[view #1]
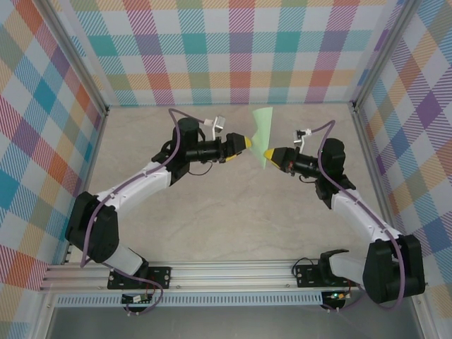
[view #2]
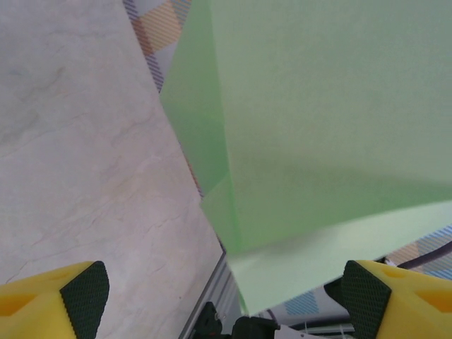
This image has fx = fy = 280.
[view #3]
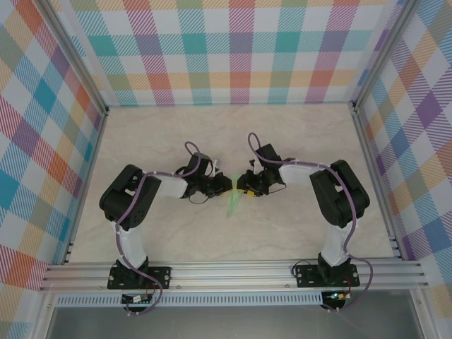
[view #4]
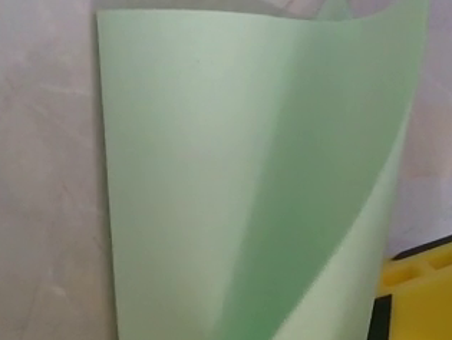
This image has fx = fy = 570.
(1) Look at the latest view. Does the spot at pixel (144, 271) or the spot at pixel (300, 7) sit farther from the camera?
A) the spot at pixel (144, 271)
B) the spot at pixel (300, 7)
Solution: B) the spot at pixel (300, 7)
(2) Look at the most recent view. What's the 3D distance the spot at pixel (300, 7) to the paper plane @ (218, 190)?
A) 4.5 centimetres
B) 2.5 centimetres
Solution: A) 4.5 centimetres
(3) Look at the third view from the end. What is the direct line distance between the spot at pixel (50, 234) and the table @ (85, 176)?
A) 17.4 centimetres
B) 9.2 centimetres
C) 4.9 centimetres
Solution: B) 9.2 centimetres
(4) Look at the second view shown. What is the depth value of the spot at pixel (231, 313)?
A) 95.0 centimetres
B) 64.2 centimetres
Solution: B) 64.2 centimetres
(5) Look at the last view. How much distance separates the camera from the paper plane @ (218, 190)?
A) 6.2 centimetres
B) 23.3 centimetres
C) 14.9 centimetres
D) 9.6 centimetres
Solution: D) 9.6 centimetres
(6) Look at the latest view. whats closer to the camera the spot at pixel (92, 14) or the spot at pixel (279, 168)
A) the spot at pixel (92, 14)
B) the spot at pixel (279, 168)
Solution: A) the spot at pixel (92, 14)
